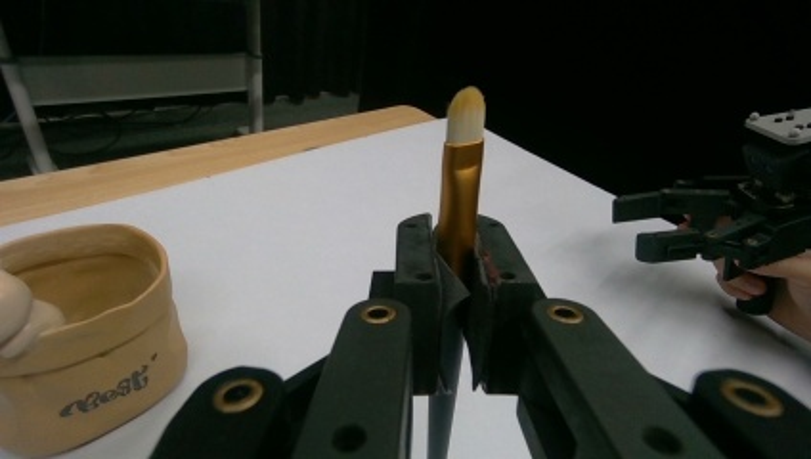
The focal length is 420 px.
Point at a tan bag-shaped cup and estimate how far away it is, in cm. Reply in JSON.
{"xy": [102, 366], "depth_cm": 17.4}
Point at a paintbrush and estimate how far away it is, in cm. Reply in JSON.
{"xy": [463, 155], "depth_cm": 8.8}
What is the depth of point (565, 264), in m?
0.39
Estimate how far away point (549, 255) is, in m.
0.39
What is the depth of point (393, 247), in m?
0.36
